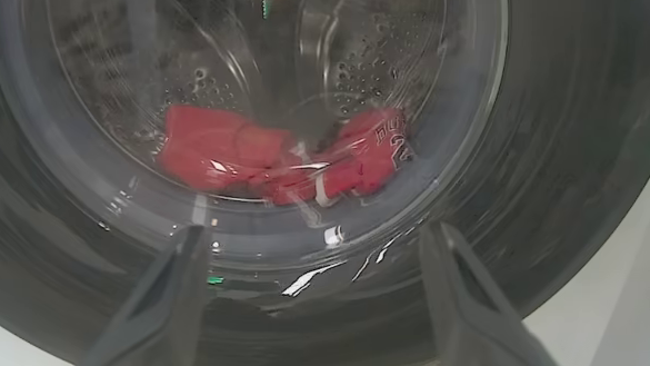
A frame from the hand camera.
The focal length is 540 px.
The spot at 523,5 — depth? 29.9 centimetres
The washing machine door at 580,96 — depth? 31.1 centimetres
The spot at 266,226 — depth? 42.1 centimetres
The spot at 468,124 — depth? 36.8 centimetres
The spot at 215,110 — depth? 44.1 centimetres
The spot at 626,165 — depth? 31.8 centimetres
